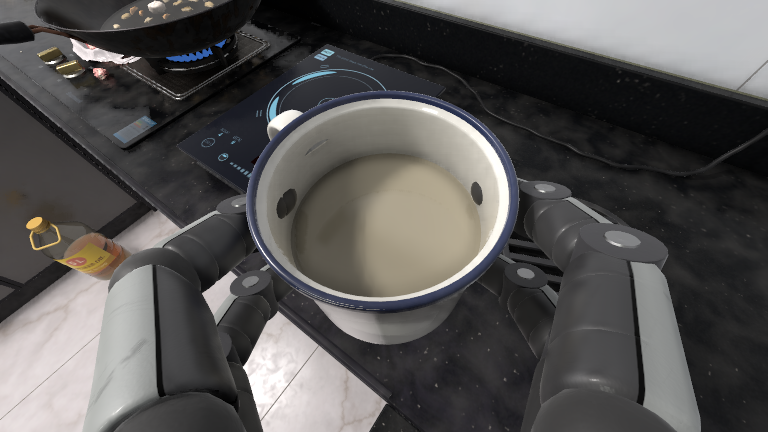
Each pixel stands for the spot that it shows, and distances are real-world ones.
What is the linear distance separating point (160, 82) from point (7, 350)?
4.353 feet

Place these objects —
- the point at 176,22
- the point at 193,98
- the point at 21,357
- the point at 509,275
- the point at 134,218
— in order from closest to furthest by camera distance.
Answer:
the point at 509,275 < the point at 176,22 < the point at 193,98 < the point at 21,357 < the point at 134,218

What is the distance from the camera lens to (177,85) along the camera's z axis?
0.624 meters

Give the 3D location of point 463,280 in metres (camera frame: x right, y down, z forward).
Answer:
(0.021, 0.017, 0.079)

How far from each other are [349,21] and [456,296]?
77.0 cm

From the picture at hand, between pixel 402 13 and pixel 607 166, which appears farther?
pixel 402 13

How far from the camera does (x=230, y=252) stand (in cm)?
8.9

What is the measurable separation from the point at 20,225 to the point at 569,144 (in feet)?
5.626

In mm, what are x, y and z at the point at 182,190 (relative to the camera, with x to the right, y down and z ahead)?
(-322, -41, 480)

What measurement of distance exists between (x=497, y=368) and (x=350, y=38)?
0.740m

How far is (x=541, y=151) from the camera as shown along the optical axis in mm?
496

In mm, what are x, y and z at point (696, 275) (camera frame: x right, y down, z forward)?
(387, 74, 372)

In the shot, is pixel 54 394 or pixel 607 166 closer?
pixel 607 166

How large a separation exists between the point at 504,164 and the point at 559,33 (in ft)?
1.783

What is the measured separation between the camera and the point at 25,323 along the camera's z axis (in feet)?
3.881

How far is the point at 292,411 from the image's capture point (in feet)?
3.240

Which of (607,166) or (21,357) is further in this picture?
(21,357)

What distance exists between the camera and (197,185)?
0.484m

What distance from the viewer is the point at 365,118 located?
0.420ft

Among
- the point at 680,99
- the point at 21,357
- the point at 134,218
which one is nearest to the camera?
the point at 680,99

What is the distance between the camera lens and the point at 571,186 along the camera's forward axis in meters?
0.454

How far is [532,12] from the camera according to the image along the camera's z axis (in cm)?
49.5

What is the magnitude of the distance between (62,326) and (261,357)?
2.694 ft
